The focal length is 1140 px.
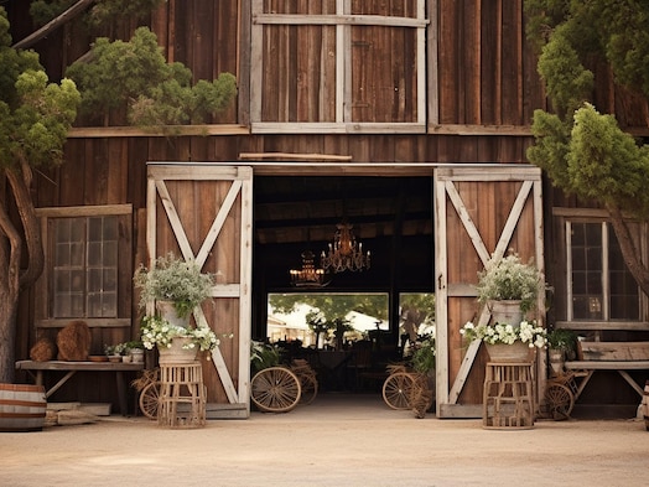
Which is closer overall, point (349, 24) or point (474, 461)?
point (474, 461)

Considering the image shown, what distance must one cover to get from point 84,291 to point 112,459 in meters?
5.22

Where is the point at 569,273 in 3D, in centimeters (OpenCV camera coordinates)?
(307, 37, 1428)

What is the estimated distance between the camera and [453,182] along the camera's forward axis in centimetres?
1402

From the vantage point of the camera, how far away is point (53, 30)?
1383 centimetres

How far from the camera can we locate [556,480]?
7957 millimetres

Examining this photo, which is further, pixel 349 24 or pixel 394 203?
pixel 394 203

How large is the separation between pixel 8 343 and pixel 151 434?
2.52 meters

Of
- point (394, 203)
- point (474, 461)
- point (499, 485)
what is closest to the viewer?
point (499, 485)

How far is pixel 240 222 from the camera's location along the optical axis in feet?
45.4

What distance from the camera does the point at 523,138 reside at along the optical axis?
14229mm

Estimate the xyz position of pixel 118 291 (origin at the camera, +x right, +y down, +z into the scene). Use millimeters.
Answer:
(-2565, 601, 14154)

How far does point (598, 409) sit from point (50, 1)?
28.7 ft

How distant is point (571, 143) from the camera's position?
12455mm

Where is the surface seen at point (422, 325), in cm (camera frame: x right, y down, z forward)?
(337, 279, 3887)

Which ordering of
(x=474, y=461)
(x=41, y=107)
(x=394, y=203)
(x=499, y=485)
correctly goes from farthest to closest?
(x=394, y=203) > (x=41, y=107) > (x=474, y=461) > (x=499, y=485)

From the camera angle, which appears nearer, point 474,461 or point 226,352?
point 474,461

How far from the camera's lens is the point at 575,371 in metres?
13.7

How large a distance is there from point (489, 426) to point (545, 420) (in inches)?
51.8

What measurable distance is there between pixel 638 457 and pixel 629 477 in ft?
4.37

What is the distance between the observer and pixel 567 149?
12869 millimetres

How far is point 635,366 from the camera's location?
13.6 m

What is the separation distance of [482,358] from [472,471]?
5404 mm
